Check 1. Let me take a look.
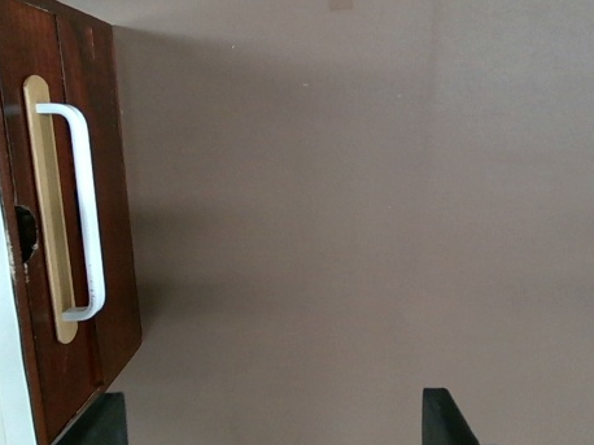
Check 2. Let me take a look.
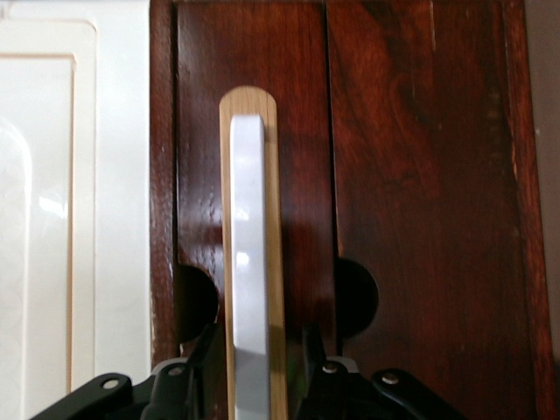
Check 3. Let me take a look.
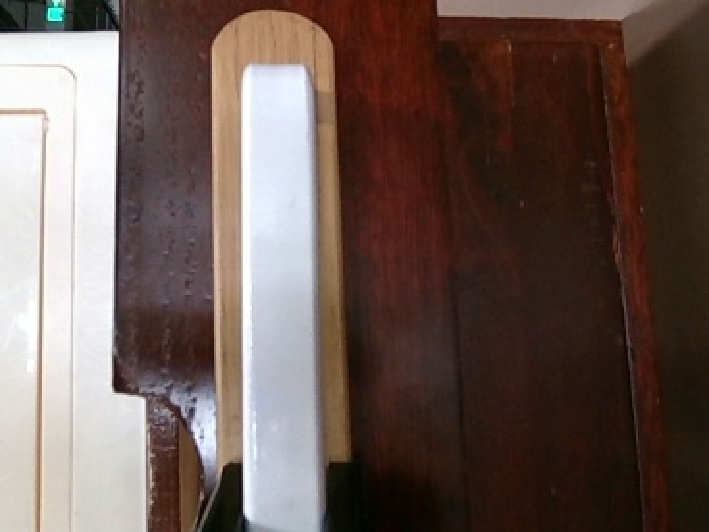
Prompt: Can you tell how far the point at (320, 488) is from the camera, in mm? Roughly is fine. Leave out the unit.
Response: 142

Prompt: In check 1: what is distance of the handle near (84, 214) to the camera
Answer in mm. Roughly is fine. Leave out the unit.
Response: 389

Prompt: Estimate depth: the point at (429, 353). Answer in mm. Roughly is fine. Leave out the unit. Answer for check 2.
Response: 169

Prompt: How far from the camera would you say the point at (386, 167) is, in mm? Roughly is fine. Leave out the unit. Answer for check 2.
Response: 173

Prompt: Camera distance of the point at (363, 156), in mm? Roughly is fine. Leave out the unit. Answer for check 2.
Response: 173

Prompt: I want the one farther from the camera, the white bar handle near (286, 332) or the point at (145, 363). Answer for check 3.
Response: point at (145, 363)

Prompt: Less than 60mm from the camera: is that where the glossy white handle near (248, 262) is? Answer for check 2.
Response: no

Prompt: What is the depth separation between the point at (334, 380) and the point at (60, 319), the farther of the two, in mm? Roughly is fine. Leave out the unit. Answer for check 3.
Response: 131

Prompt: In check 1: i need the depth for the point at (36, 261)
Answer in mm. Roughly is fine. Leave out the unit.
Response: 378

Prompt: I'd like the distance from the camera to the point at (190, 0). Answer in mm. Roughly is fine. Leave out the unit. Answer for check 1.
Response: 488

